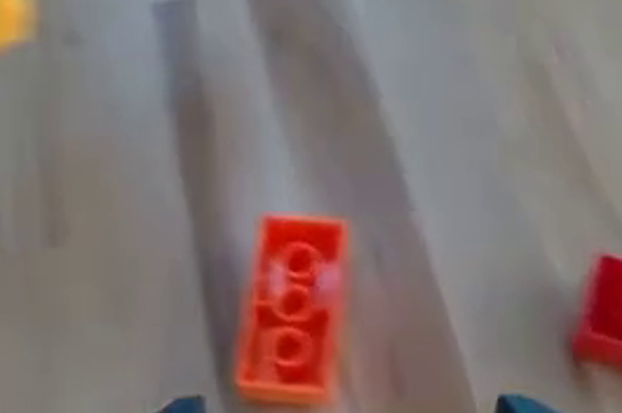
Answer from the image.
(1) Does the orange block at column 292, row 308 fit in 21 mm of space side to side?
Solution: no
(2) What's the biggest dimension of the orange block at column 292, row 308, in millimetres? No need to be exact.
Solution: 67
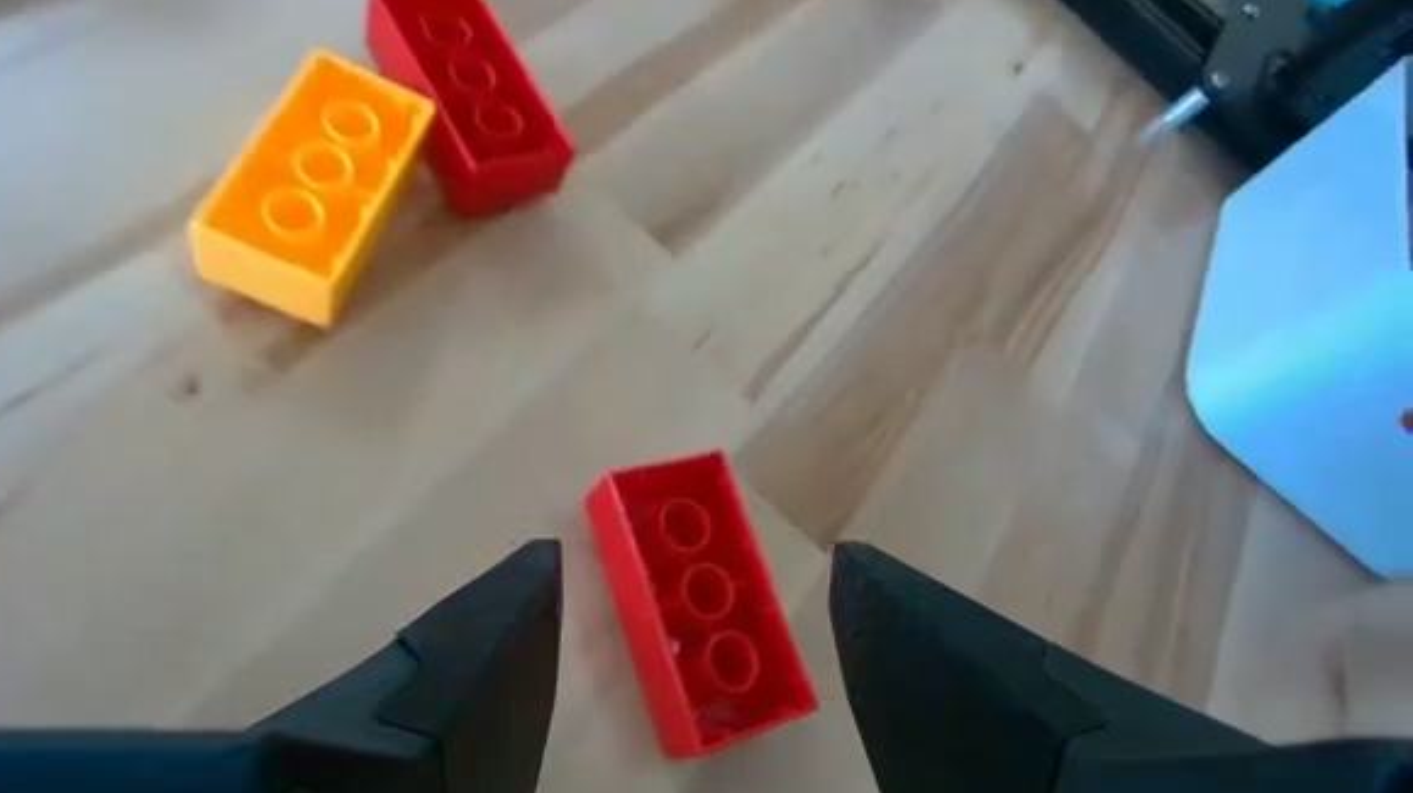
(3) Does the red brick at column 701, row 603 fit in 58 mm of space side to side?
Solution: yes
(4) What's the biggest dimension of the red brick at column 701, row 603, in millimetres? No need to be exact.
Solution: 64
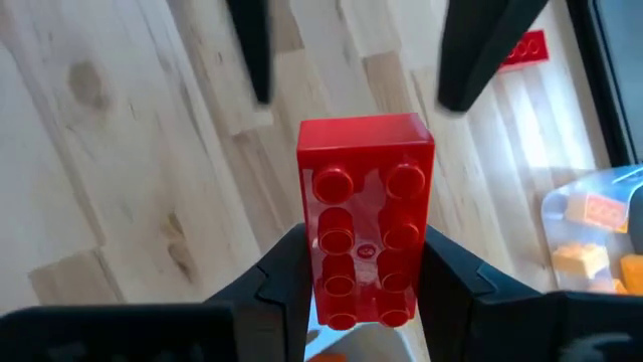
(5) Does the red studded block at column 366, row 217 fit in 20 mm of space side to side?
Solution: no
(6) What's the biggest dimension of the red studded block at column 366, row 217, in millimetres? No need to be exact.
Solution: 61
